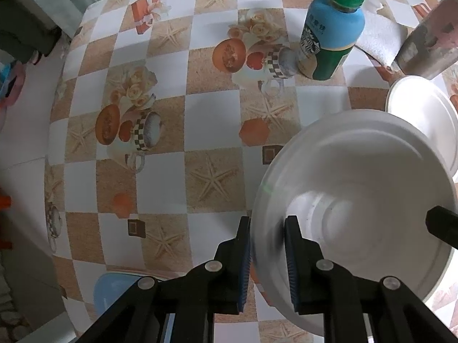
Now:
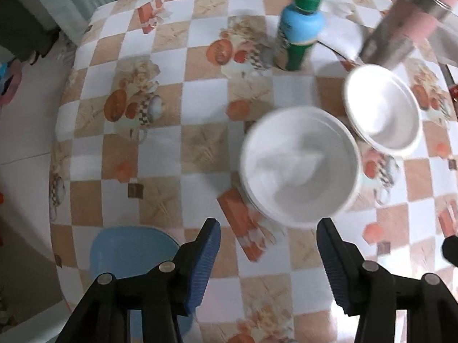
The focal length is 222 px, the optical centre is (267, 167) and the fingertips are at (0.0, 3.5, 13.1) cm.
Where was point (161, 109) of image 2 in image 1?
[160, 130]
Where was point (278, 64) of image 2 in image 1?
[303, 70]
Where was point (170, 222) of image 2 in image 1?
[178, 265]
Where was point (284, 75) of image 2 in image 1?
[310, 85]
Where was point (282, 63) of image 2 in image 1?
[308, 70]
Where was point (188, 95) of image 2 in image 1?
[192, 112]
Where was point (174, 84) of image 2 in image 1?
[174, 97]
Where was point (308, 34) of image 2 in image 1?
[347, 37]
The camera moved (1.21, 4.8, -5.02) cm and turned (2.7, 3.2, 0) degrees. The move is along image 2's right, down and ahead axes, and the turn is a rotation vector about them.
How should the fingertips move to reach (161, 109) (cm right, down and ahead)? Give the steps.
Match in image 1: (160, 130)
Lens distortion: too large to triangulate
Depth by eye: about 27.0 cm
Right of the camera: about -14.4 cm
Down from the camera: about -8.0 cm
Offset = (right, down, depth) - fingertips = (-14.4, -8.0, 27.0) - (0.0, 3.5, 13.1) = (-14.4, -11.5, 13.9) cm
Between the fingers? no
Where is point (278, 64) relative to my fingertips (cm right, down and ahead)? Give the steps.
Match in image 1: (303, 70)
Lens distortion: too large to triangulate
Depth by eye: about 28.9 cm
Right of the camera: about 1.6 cm
Down from the camera: about -14.6 cm
Offset = (right, down, depth) - fingertips = (1.6, -14.6, 28.9) - (0.0, 3.5, 13.1) = (1.6, -18.1, 15.8) cm
Between the fingers? no
